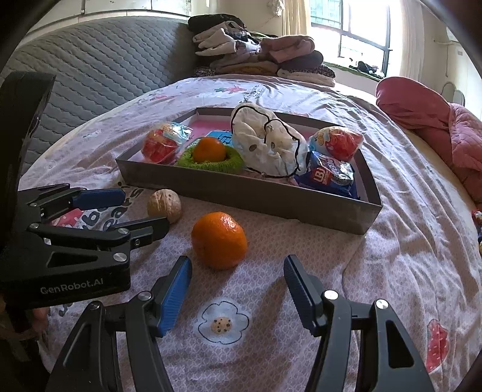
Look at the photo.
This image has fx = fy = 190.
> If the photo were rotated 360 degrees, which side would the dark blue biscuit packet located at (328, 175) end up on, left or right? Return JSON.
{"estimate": "right"}
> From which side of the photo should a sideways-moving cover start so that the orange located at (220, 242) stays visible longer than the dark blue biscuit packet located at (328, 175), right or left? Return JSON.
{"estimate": "right"}
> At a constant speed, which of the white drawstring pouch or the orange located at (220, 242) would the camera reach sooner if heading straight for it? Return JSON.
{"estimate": "the orange"}
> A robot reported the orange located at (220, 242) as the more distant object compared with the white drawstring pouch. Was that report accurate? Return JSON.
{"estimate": "no"}
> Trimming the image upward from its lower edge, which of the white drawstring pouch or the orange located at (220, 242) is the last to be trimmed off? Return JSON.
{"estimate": "the white drawstring pouch"}
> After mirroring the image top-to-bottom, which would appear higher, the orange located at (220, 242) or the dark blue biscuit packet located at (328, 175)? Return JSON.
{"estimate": "the orange"}
